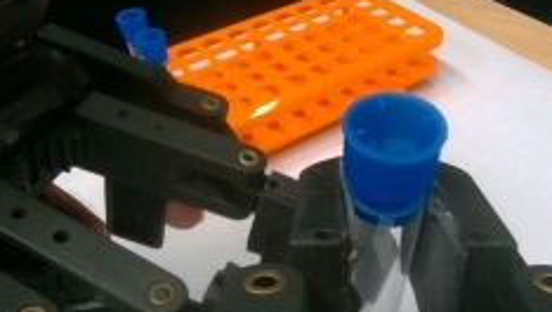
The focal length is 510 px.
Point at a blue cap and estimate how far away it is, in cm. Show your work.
Position in the image: (395, 124)
Endpoints: (395, 93), (395, 223)
Size in the image = 223 - 93 = 130 px
Real size: about 1.9 cm
Distance from the camera = focal length * real size / size in the image = 510 * 1.9 / 130 = 7.5 cm
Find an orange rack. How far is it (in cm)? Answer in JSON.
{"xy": [338, 48], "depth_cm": 39.2}
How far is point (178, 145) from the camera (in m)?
0.129
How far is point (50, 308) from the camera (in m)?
0.097
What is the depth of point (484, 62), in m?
0.451
